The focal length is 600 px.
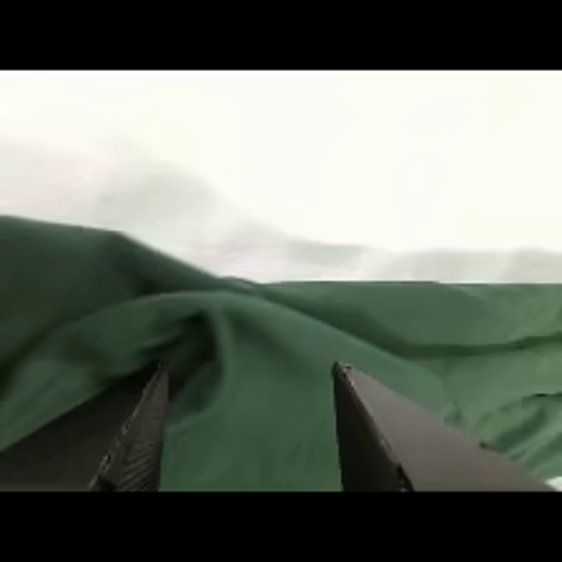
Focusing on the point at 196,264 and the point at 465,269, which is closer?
the point at 196,264

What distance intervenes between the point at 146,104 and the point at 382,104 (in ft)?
0.322

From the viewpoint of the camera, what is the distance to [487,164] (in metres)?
0.285

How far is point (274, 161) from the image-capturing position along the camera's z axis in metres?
0.216

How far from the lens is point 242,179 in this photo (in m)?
0.211

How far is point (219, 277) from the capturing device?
0.720ft

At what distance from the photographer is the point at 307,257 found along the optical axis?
24.2 cm

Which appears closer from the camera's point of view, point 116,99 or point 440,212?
point 116,99

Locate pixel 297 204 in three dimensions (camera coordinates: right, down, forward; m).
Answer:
(0.013, -0.033, 0.229)

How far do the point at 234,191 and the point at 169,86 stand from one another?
4.3 cm

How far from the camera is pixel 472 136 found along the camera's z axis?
0.890 feet

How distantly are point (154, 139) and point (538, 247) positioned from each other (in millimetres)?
242

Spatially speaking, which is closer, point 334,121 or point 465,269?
point 334,121

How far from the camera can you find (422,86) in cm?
24.2

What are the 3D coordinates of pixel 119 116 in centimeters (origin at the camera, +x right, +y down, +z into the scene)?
(-4.2, -5.2, 17.8)

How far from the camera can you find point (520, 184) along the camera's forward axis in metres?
0.305

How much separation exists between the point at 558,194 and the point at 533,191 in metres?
0.025

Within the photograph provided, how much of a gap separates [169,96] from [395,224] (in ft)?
0.398

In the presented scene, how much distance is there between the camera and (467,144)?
0.891ft

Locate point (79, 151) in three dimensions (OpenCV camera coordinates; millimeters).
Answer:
(-53, -41, 175)
